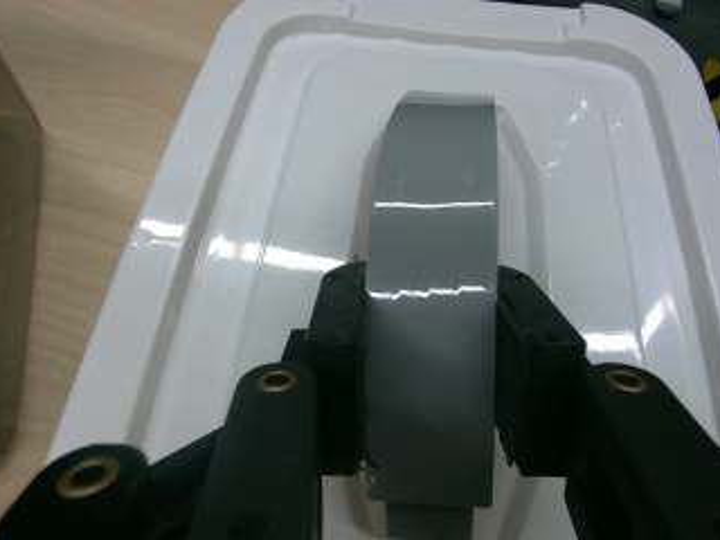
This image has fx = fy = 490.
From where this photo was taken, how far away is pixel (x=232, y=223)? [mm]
134

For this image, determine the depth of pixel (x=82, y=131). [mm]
267

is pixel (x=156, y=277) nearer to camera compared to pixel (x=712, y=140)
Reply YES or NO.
YES.

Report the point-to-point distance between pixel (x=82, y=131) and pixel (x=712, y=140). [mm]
286

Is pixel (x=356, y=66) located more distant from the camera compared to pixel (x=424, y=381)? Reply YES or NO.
YES.

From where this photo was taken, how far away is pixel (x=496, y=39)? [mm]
166

